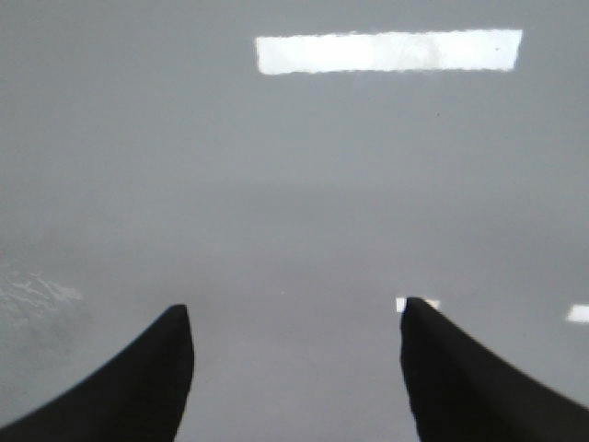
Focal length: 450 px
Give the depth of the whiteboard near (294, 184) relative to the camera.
31.0 centimetres
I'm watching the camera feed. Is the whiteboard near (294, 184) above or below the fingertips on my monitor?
above
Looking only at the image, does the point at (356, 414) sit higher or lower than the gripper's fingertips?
lower
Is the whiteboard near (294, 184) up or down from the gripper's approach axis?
down
